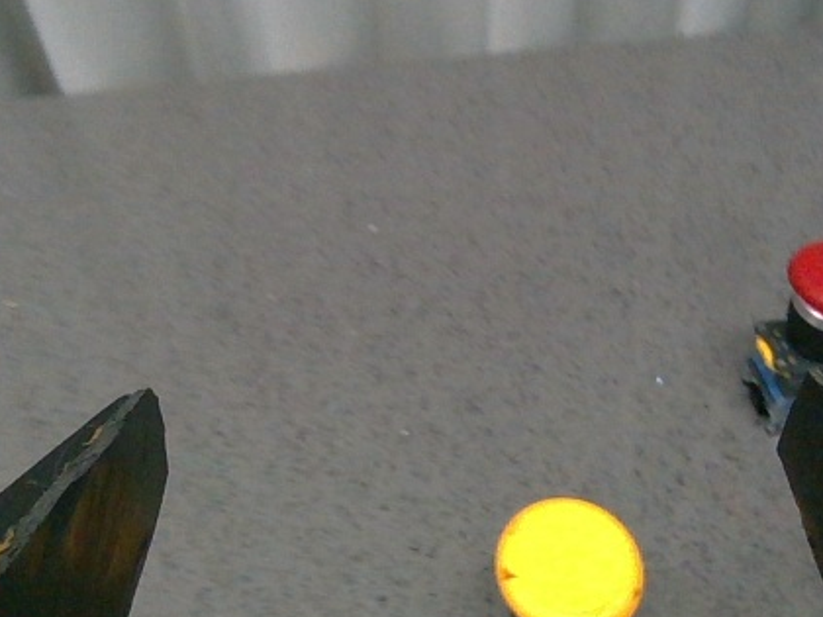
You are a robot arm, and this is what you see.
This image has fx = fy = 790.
Q: Moving sideways at a steady speed, the yellow button at column 567, row 557 would exit the picture slowest by heading which way, left or right?
A: left
Q: If you stood in front of the camera, facing it, which way, left or right, would you turn your head to look straight at the yellow button at column 567, row 557?
A: left
